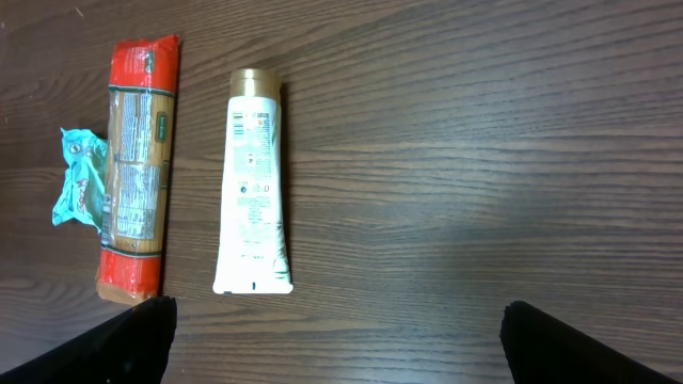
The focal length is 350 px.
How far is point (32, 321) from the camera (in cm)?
49.5
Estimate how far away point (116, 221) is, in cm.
38.7
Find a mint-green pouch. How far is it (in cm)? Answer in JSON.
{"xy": [83, 147], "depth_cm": 42.3}
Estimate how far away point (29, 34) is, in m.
0.499
